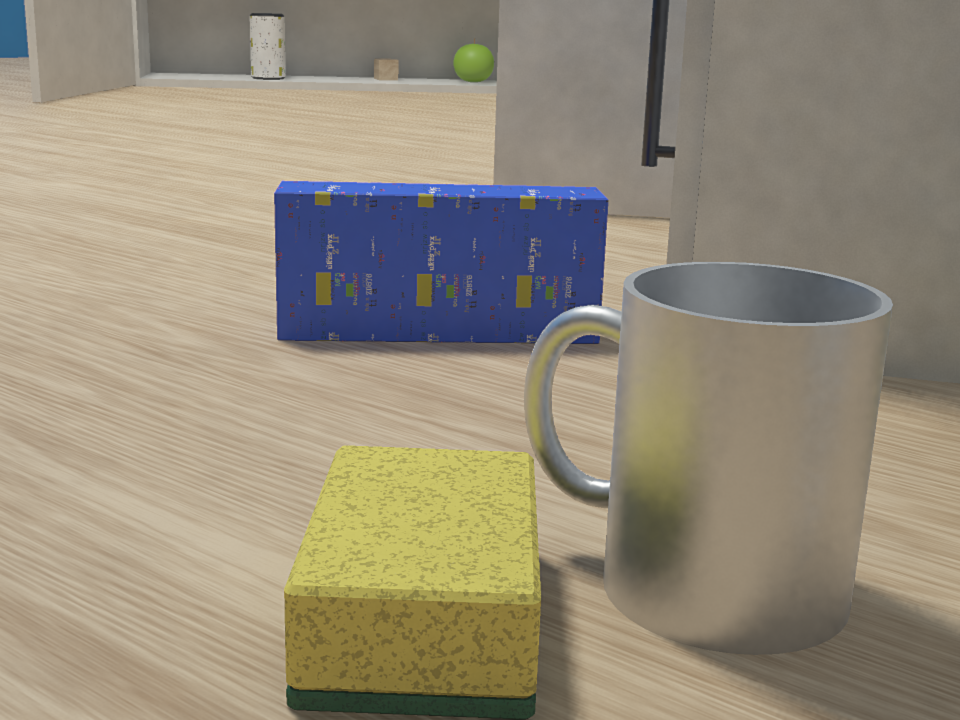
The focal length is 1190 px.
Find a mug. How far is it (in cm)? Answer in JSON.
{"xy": [729, 448], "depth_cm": 34.1}
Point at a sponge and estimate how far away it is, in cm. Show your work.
Pixel: (417, 586)
Edge pixels: (289, 576), (539, 586)
Size in pixels = √((539 − 289)² + (586 − 576)²) = 250 px
True size ≈ 6.7 cm
Depth = focal length × true size / size in pixels = 1190 × 6.7 / 250 = 31.9 cm
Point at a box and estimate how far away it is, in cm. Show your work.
Pixel: (434, 260)
Edge pixels: (275, 260), (604, 264)
Size in pixels = √((604 − 275)² + (264 − 260)²) = 329 px
True size ≈ 18.1 cm
Depth = focal length × true size / size in pixels = 1190 × 18.1 / 329 = 65.5 cm
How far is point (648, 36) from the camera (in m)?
1.010
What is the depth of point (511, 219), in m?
0.648
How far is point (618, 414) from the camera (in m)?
0.375
